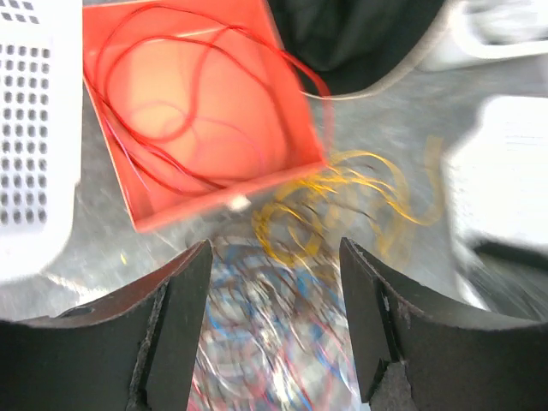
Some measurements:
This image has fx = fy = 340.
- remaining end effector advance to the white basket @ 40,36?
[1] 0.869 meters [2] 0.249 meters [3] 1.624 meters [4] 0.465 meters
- [2]
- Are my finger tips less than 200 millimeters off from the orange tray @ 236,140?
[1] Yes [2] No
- [2]
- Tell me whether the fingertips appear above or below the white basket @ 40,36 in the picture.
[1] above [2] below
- [2]
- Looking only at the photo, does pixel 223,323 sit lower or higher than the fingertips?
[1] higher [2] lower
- [2]
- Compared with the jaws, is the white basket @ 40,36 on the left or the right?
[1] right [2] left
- [2]
